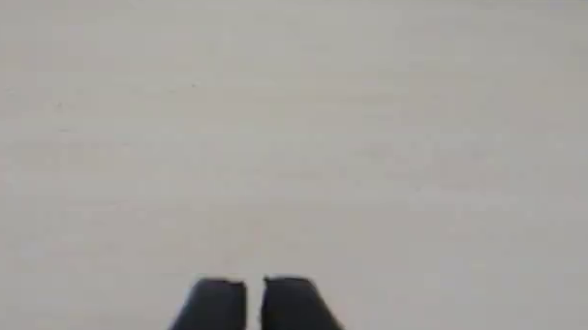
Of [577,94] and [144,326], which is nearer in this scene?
[144,326]

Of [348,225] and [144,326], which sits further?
[348,225]

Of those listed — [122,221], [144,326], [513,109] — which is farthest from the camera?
[513,109]

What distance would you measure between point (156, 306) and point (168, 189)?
8.9 cm

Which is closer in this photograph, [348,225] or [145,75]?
[348,225]

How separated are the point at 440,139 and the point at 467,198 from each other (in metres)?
0.059

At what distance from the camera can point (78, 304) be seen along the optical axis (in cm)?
37.3

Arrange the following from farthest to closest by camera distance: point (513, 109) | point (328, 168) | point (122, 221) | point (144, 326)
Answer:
point (513, 109) → point (328, 168) → point (122, 221) → point (144, 326)

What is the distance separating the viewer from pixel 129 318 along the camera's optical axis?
0.369 metres

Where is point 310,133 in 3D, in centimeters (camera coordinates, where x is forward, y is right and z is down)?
(50.8, 1.0, -1.9)

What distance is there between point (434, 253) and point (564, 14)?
33.7 centimetres

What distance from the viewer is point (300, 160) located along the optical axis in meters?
0.483

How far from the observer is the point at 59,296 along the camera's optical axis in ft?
1.237

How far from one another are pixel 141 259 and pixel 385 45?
0.932 feet

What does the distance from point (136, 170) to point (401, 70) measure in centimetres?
20.8

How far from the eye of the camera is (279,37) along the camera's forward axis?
614 millimetres

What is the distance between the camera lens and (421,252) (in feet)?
1.384

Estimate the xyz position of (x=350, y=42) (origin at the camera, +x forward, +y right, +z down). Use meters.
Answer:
(0.615, 0.040, -0.087)

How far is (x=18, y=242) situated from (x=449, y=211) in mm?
215

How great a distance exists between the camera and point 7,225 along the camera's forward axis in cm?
41.6

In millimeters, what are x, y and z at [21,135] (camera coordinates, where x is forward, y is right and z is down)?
(482, -154, -16)

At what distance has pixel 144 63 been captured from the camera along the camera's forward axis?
566 mm

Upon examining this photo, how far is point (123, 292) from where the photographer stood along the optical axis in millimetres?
381
